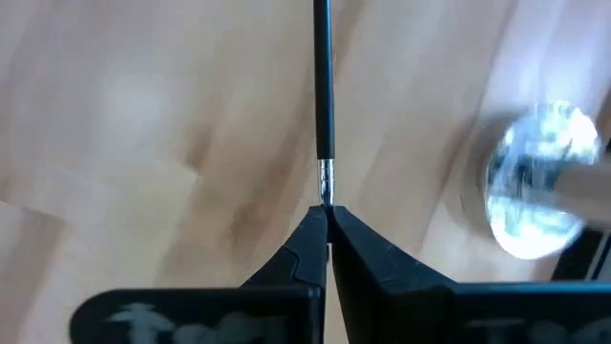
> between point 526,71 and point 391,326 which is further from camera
Point 526,71.
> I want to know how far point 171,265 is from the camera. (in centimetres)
~15.8 centimeters.
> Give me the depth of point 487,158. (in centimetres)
~19.9 centimeters.
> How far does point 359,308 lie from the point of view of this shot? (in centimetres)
~7.3 centimeters.
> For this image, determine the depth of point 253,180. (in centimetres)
~16.6 centimeters.
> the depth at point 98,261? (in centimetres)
~14.8 centimeters.
